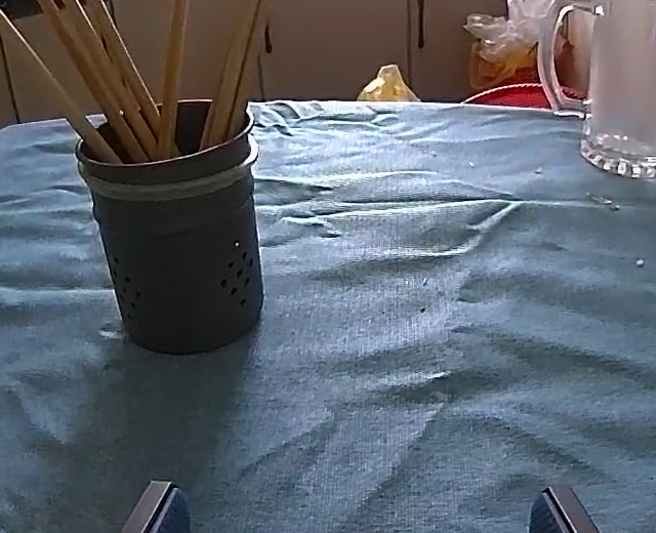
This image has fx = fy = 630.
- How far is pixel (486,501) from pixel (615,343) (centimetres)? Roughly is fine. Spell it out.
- Twelve centimetres.
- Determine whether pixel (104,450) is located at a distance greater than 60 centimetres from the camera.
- No.
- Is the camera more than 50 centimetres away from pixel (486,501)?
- No.
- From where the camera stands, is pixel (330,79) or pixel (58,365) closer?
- Pixel (58,365).
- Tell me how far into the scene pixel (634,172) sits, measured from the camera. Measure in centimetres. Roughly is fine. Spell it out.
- Forty-six centimetres.
